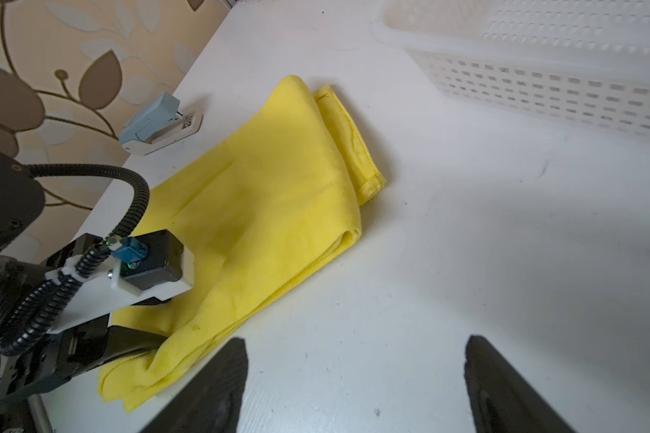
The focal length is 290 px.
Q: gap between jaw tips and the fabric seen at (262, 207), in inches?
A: about 10.7 inches
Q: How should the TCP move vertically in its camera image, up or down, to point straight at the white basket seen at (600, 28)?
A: up
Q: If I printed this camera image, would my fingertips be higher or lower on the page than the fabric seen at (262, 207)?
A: lower
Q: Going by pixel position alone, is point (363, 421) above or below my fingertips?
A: below
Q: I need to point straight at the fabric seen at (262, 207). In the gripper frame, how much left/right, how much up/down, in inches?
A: left by 4.1 inches; down by 3.3 inches
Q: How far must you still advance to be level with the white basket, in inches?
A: about 9.5 inches
